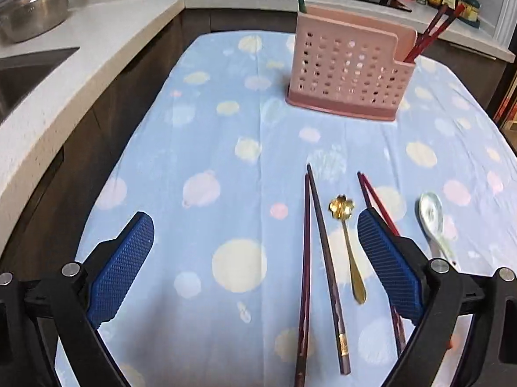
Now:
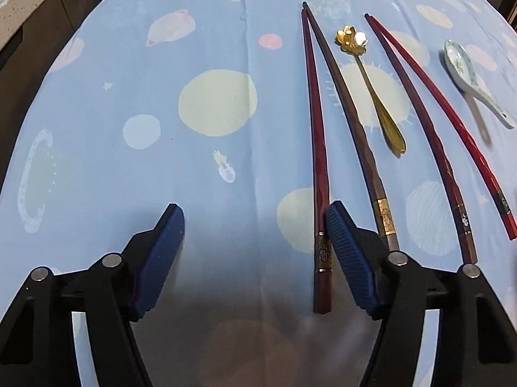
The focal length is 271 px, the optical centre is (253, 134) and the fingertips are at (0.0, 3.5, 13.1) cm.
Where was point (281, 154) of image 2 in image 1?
[280, 306]
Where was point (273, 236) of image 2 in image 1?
[272, 354]
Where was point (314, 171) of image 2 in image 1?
[300, 318]
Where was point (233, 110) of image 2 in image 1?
[250, 273]
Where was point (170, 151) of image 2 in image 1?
[208, 301]
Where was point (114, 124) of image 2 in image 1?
[165, 276]
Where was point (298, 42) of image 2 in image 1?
[300, 210]
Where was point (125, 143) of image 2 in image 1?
[176, 293]
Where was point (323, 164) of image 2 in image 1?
[306, 314]
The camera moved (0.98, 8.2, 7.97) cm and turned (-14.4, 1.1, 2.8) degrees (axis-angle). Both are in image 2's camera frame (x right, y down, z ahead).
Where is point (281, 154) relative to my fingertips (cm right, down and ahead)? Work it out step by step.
In image 1: (280, 306)
Lens distortion: too large to triangulate
Depth ~ 14.9 cm
Right of the camera = (x - centre x) * depth / focal length = (281 - 253) * 14.9 / 271 = 1.5 cm
Down from the camera = (y - centre y) * depth / focal length = (154 - 134) * 14.9 / 271 = 1.1 cm
Offset = (right, down, depth) - fingertips = (1.5, 1.1, 14.9) - (0.0, 3.5, 13.1) = (1.5, -2.4, 1.8) cm
Is that point where the fingertips would close? no
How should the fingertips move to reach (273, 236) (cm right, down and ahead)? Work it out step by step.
In image 1: (272, 354)
Lens distortion: too large to triangulate
Depth ~ 12.3 cm
Right of the camera ~ 1.0 cm
Down from the camera ~ 4.9 cm
Offset = (right, down, depth) - fingertips = (1.0, 4.9, 12.3) - (0.0, 3.5, 13.1) = (1.0, 1.4, -0.8) cm
Is that point where the fingertips would close? maybe
